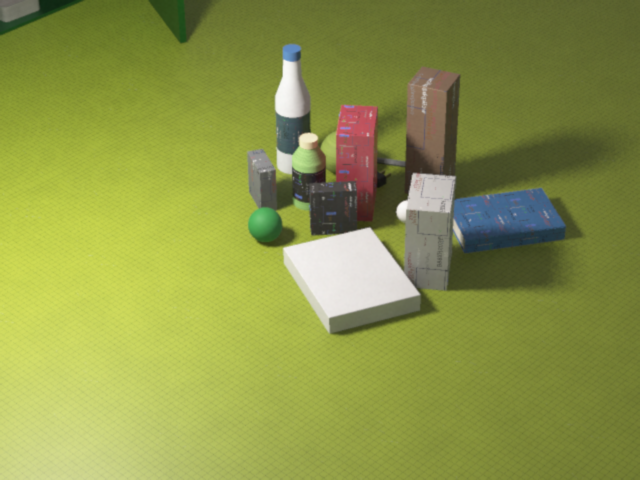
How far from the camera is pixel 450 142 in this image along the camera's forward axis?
8.174ft

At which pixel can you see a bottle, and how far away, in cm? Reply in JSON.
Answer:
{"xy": [307, 169], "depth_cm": 246.3}

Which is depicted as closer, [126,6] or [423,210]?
[423,210]

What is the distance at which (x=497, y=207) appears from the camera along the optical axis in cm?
246.7

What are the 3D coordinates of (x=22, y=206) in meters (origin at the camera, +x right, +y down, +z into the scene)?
(-0.506, -0.057, 2.527)

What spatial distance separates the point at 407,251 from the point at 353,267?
92 mm

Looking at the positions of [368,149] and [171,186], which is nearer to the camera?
[368,149]

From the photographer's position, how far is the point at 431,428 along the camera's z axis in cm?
206.7

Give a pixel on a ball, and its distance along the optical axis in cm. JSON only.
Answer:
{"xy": [265, 224], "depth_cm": 239.8}

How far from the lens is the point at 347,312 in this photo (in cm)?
223.1

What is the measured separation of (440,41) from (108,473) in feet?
4.39

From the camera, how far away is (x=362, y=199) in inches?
96.72

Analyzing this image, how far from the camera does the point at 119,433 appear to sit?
206.4cm

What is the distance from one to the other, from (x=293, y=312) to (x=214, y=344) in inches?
5.50

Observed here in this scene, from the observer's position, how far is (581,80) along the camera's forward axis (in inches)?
112.88

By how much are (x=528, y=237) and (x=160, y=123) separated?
0.74m

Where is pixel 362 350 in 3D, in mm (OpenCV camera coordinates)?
(63, 164, 2207)

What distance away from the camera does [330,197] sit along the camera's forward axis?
2408 millimetres

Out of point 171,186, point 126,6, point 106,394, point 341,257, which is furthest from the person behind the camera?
point 126,6
